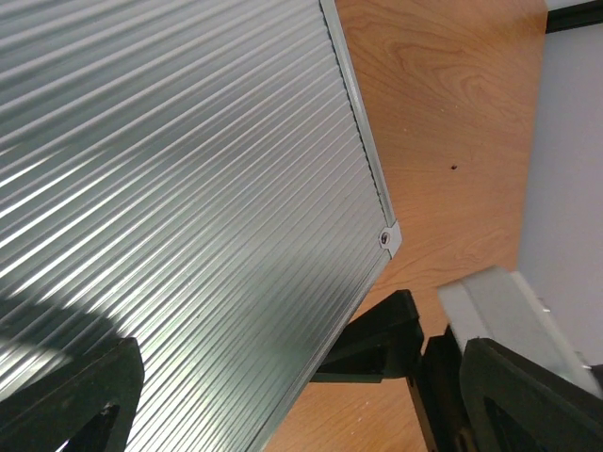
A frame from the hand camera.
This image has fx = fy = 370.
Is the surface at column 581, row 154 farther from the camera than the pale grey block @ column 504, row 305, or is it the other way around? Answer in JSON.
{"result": "surface at column 581, row 154"}
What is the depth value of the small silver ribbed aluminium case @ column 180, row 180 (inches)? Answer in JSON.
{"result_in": 4.3}
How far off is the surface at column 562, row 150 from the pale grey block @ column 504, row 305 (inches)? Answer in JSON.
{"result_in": 29.2}
